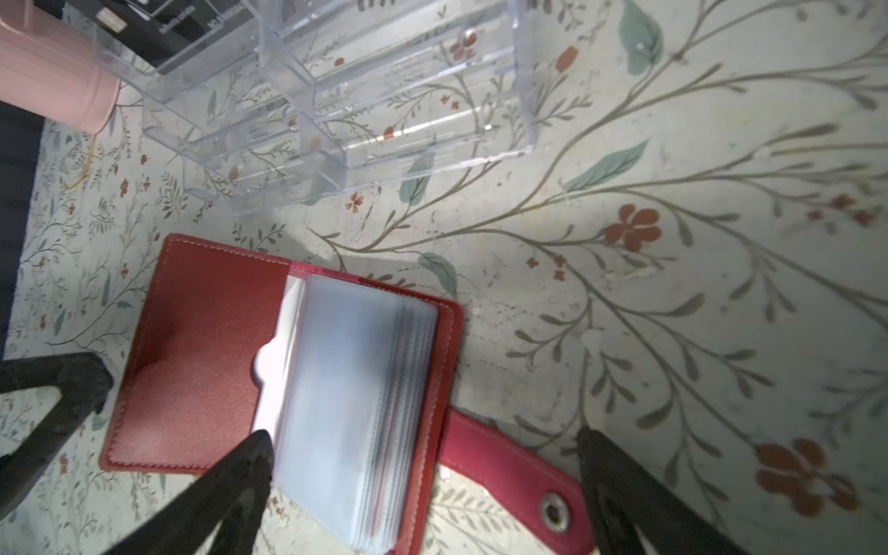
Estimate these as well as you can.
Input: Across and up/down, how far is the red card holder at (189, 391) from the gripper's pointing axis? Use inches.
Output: 4.5 in left and 1.0 in down
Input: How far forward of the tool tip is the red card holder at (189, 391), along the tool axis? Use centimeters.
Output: 4.4 cm
